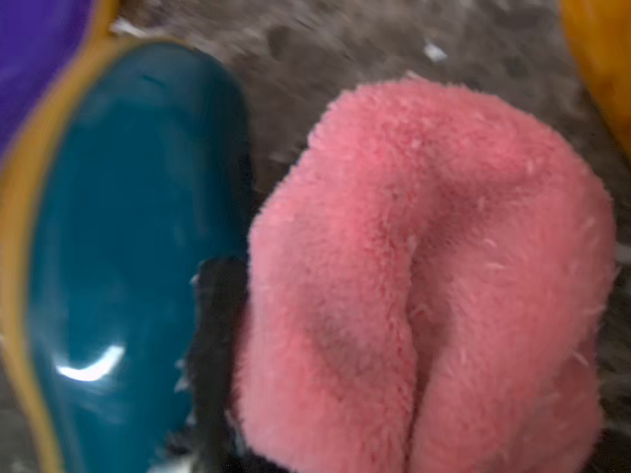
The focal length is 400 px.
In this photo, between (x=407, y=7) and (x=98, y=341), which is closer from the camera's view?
(x=98, y=341)

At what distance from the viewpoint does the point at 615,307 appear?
0.365 feet

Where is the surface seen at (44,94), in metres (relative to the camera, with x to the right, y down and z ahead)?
(-0.162, -0.082, 0.288)

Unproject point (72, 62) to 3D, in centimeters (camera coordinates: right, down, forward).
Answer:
(-14.5, -10.0, 28.5)

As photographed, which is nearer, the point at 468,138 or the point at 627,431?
the point at 468,138

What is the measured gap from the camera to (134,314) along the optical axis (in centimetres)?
12.1

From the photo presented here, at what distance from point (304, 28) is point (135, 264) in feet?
0.434

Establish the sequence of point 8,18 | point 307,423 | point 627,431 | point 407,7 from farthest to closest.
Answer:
point 8,18, point 407,7, point 627,431, point 307,423

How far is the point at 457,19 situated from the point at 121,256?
141 mm

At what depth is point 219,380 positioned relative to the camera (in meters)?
0.087

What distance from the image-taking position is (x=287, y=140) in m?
0.197

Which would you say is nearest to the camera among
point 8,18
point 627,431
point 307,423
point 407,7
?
point 307,423

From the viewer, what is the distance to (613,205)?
114 millimetres

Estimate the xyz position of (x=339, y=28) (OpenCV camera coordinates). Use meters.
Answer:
(0.012, -0.089, 0.185)

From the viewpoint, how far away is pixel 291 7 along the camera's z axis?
20.3 cm

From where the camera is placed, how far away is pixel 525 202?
2.95 inches

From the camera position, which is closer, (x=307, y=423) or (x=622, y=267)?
(x=307, y=423)

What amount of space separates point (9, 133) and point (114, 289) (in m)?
0.225

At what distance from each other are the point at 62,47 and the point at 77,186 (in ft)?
0.644

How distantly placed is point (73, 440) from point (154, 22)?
221 millimetres

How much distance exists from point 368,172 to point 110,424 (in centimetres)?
10.2

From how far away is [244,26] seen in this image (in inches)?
8.70

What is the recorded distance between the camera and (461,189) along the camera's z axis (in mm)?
80
